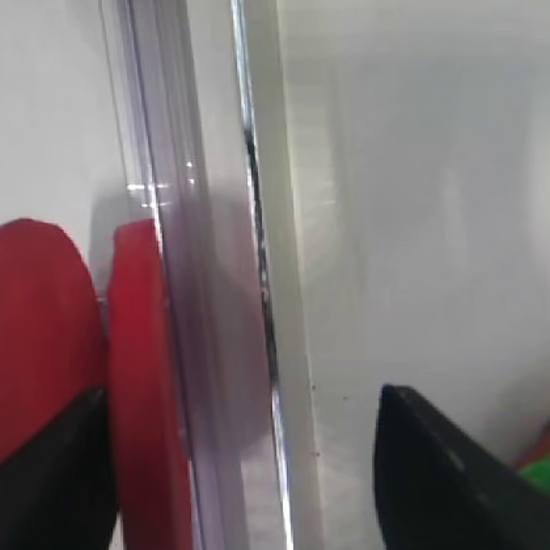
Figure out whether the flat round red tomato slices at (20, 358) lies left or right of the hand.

Left.

